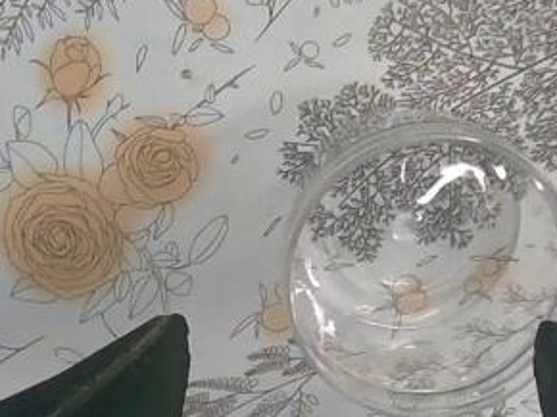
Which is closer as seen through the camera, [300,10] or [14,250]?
[300,10]

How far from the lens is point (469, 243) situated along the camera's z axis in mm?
259

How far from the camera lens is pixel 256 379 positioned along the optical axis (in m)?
0.274

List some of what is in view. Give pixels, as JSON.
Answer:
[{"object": "clear glass", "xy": [433, 269]}]

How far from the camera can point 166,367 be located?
0.448 feet

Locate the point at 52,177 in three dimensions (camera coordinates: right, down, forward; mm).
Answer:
(-74, -10, 260)

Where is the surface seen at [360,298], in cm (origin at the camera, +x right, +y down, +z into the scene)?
(2.9, 3.2, 26.5)

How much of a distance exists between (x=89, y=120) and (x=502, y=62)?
5.36 inches

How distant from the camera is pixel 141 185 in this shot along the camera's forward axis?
0.849ft

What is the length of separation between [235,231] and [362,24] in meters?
0.081

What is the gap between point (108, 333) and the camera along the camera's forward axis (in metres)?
0.272

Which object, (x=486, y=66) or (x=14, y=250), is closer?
(x=486, y=66)

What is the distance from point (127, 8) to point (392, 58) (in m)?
0.085

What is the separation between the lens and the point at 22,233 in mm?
264

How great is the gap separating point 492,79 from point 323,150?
61 millimetres

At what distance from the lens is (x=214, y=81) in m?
0.250

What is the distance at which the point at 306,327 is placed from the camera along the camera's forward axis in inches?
10.51
